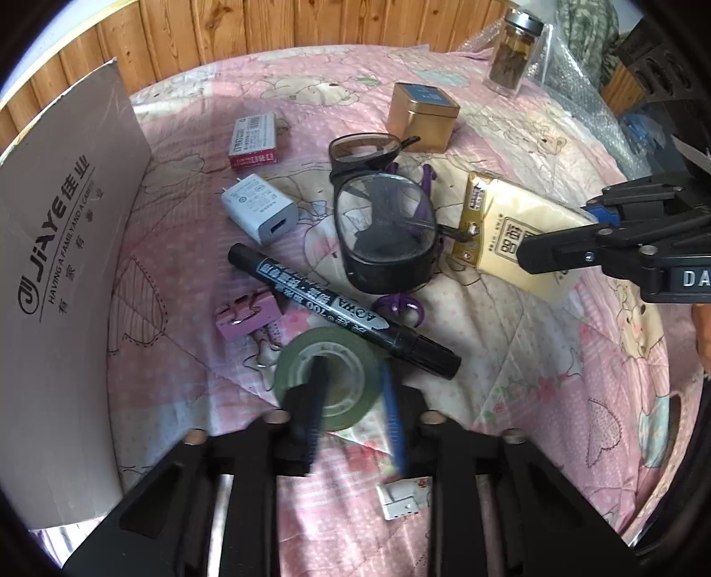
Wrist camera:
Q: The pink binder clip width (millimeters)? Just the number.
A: 18
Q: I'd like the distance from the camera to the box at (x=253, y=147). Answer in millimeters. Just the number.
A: 174
